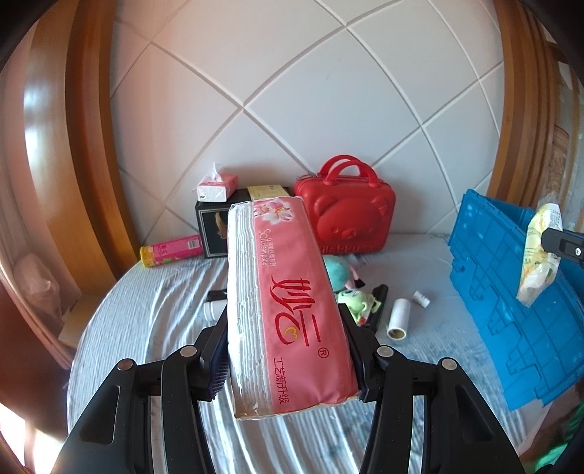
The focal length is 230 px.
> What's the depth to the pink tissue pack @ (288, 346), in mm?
76
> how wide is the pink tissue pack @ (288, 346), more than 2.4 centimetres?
yes
